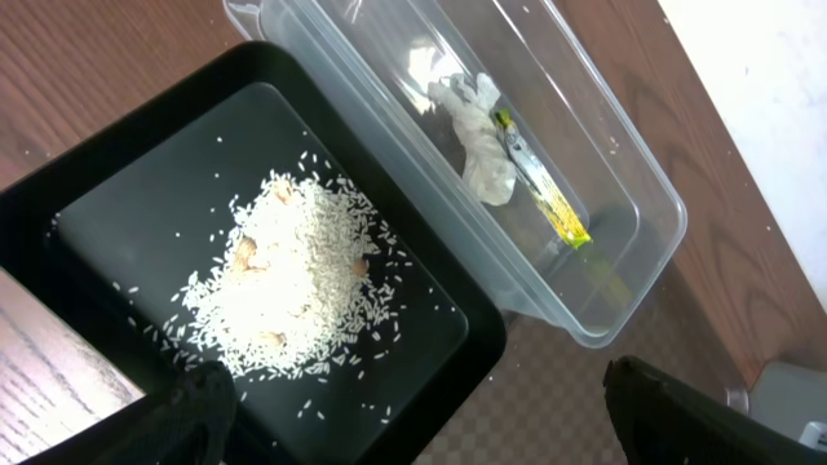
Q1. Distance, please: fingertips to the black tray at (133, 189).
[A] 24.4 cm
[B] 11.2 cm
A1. A

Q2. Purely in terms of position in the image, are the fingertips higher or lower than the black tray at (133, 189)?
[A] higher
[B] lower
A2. B

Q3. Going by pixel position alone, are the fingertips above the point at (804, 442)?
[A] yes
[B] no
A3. A

